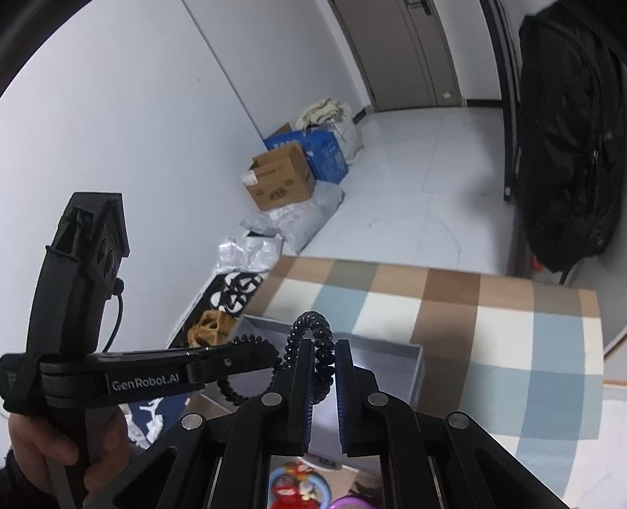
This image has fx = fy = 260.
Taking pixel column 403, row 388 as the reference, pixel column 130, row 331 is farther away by 24.0 in.
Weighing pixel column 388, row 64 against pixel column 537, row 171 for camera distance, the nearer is pixel column 537, row 171.
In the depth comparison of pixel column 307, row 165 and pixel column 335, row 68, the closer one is pixel column 307, row 165.
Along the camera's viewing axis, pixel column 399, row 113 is 78.3 in out.
